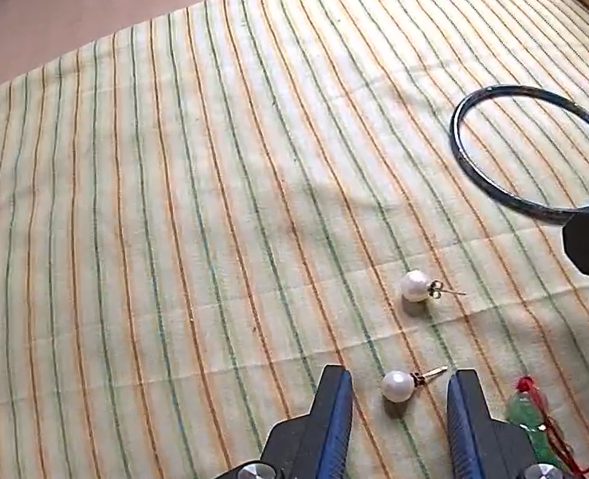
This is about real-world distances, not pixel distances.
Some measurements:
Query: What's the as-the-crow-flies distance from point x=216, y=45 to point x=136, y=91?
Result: roughly 0.042 m
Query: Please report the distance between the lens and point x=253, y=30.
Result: roughly 0.214 m
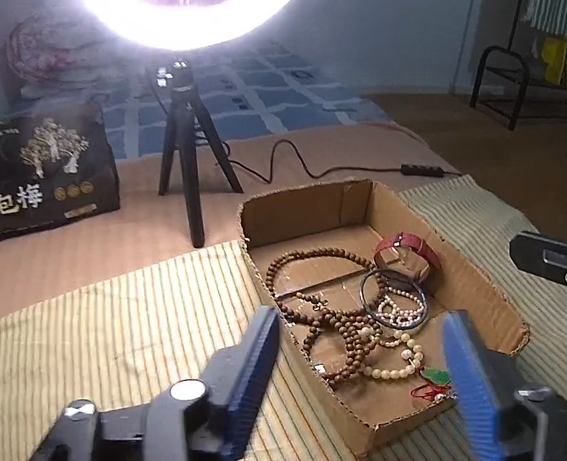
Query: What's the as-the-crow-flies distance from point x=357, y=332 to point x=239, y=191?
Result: roughly 0.280 m
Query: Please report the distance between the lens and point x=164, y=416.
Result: roughly 0.071 m
